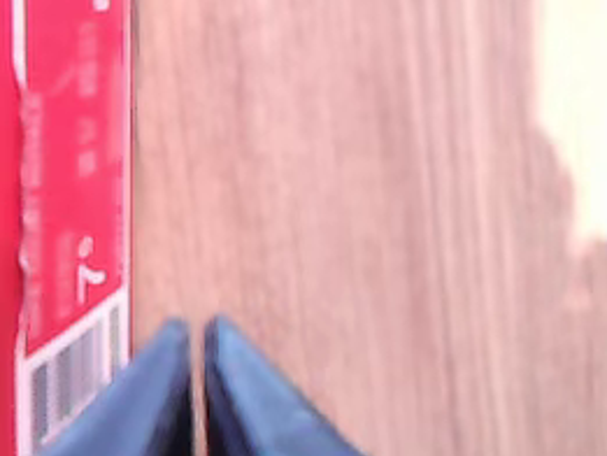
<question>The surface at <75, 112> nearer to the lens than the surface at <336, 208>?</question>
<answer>Yes</answer>
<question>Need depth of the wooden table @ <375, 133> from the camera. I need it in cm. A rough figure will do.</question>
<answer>17</answer>
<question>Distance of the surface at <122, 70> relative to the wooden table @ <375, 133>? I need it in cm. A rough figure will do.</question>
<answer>4</answer>
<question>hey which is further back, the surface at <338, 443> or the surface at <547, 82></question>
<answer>surface at <547, 82></answer>
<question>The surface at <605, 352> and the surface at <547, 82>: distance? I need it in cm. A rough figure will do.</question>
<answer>4</answer>
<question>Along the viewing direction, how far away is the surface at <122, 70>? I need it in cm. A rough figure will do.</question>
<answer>17</answer>
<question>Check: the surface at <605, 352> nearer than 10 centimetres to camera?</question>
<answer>No</answer>
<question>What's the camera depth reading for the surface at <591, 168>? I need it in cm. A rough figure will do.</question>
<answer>17</answer>
